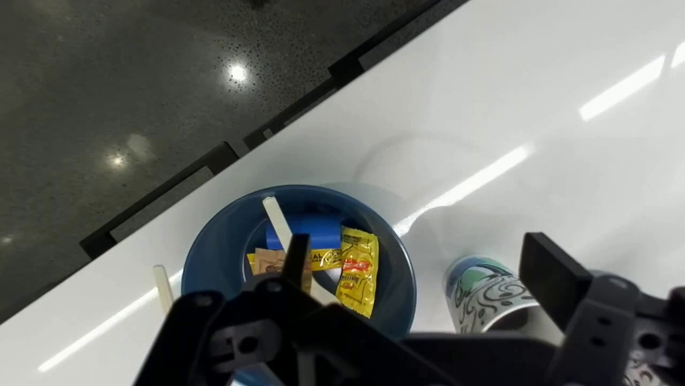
> Pixel x=482, y=89 is how far from the camera (inches)?
Pixel x=482, y=89 sits about 12.9 inches away.
> Would you say pixel x=13, y=73 or pixel x=379, y=91 is farther from the camera?
Pixel x=13, y=73 sits farther back.
> the depth at pixel x=169, y=142 (inches)?
It's 47.3 inches away.
> For the log: distance between pixel x=39, y=82 and pixel x=13, y=73 (inches)?
I'd say 3.0 inches.
> Let me know the depth of pixel x=278, y=78. [inches]
Maybe 45.0 inches.
